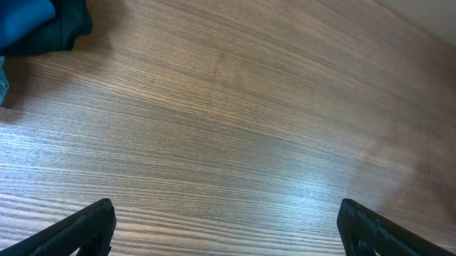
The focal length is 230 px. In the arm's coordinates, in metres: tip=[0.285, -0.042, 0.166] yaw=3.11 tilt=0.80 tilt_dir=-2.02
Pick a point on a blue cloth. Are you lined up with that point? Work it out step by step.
Blue cloth: at (24, 13)
Going straight down, the gripper lands at: (164, 196)
Gap right in the image ≈ -0.130 m
Gap up in the image ≈ 0.142 m
Image right, in the arm's axes = (cos(yaw), sin(yaw)) = (cos(3.11), sin(3.11)) = (-1.000, 0.032)
Image up, in the arm's axes = (-sin(yaw), cos(yaw)) = (-0.032, -1.000)
Move = gap right * image right + gap up * image up = -0.130 * (-1.000, 0.032) + 0.142 * (-0.032, -1.000) = (0.125, -0.146) m
Target = tip + move = (0.285, -0.042) + (0.125, -0.146) = (0.410, -0.188) m
Length of the move = sqrt(0.125^2 + (-0.146)^2) = 0.192 m
Lined up (within 0.02 m)? 0.192 >= 0.02, so no
